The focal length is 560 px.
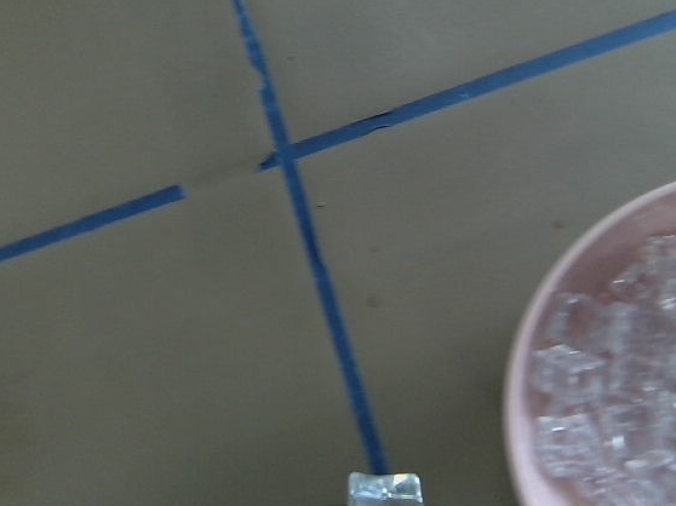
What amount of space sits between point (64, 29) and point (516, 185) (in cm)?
31.8

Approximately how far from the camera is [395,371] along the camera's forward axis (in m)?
0.33

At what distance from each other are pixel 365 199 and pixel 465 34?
115mm

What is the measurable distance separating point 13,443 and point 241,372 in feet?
0.55

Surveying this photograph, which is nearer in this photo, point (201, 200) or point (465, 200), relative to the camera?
point (465, 200)

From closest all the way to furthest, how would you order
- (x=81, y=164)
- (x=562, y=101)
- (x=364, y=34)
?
(x=562, y=101)
(x=364, y=34)
(x=81, y=164)

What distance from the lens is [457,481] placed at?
323mm

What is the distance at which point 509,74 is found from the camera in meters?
0.33

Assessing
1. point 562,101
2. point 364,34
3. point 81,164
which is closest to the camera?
point 562,101

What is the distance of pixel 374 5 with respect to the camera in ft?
1.12

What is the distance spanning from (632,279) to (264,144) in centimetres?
22.1

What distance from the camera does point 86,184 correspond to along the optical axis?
1.221 feet

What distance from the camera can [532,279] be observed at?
31.9 centimetres

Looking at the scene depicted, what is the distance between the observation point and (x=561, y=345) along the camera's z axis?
10.95 inches

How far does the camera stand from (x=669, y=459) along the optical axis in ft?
0.88

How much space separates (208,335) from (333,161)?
0.13 meters

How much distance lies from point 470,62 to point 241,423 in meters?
0.26

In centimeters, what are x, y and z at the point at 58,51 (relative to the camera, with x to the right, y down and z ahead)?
(-19.2, -13.9, 38.1)

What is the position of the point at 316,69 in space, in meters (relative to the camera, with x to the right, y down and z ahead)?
(-0.013, -0.115, 0.347)

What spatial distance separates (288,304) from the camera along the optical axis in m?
0.34

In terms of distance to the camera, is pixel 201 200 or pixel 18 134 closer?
pixel 201 200

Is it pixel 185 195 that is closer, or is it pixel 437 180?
pixel 437 180

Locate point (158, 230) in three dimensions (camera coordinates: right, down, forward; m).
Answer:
(-0.116, -0.015, 0.362)
